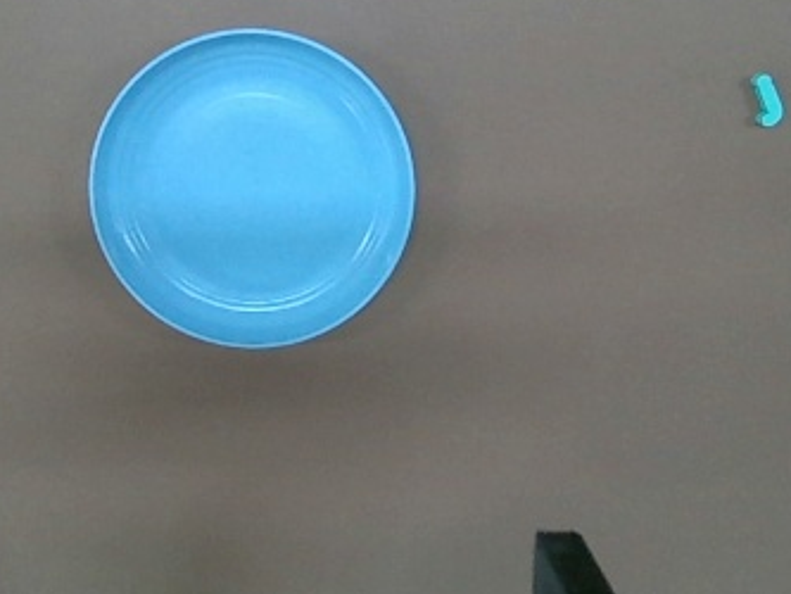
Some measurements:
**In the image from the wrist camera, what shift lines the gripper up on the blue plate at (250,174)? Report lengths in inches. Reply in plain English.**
Correction is 1.4 inches to the left and 1.7 inches up.

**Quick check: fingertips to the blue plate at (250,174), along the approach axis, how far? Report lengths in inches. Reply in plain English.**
It's 16.5 inches.

